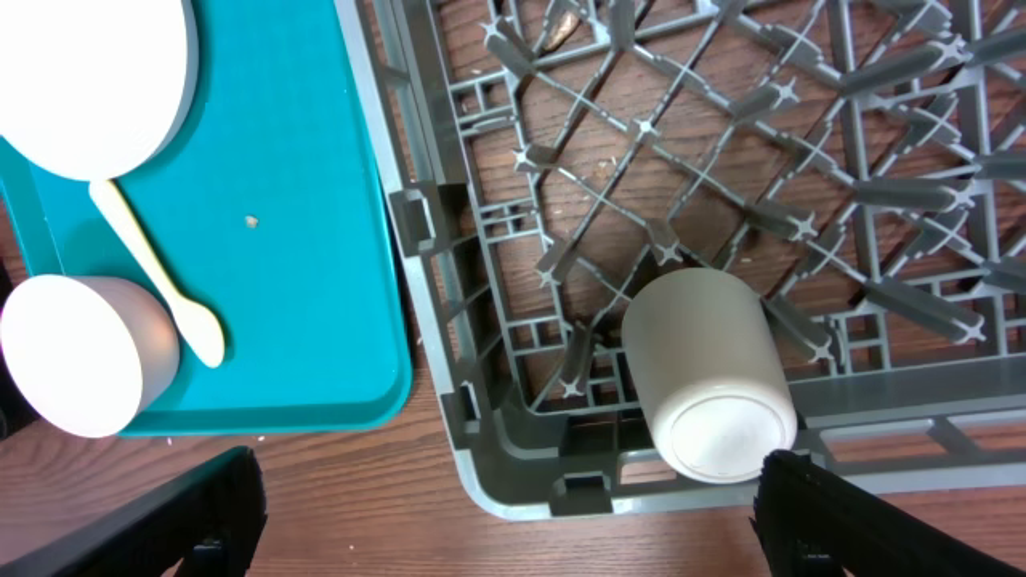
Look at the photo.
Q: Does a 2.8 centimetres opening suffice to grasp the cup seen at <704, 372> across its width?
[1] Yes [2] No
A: [2]
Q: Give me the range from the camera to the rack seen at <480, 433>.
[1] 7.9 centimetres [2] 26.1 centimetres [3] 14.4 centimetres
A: [2]
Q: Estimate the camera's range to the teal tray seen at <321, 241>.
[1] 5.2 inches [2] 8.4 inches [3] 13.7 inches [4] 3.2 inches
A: [3]
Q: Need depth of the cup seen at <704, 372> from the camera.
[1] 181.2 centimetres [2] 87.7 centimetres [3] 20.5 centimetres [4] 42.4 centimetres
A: [3]
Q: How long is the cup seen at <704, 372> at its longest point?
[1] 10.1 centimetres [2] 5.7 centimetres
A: [1]
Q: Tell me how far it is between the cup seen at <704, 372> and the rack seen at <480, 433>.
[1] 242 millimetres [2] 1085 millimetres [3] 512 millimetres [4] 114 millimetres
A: [4]
